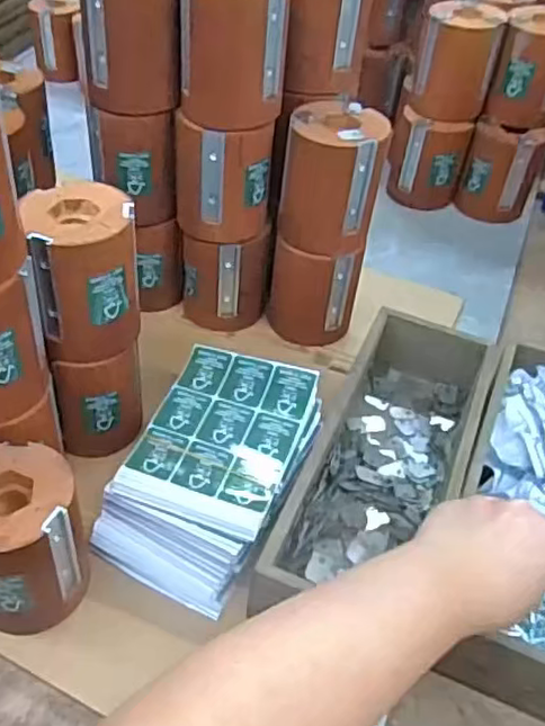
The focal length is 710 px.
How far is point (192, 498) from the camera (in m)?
0.482
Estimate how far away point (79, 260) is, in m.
0.454
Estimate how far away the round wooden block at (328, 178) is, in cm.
58.3
